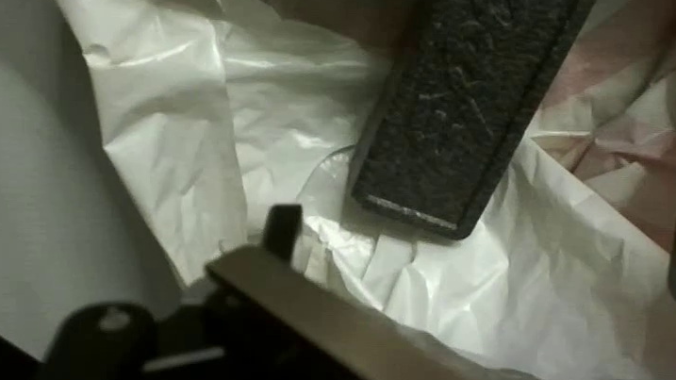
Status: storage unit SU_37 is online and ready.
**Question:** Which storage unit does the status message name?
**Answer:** The status message names storage unit SU_37.

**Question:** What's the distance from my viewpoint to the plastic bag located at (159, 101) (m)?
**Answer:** Somewhere near 0.237 metres.

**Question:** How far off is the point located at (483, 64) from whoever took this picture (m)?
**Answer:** Maybe 0.236 metres.

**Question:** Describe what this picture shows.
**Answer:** A dark, textured rectangular object rests on crumpled, whitish plastic with some reddish areas, and dark gripper parts show at the bottom left.

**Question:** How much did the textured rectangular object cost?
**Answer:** Can't tell from the photo.

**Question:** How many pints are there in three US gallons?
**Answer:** There are 24 US pints in three US gallons.

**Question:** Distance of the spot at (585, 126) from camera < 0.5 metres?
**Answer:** Yes

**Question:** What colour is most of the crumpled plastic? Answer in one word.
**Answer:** White

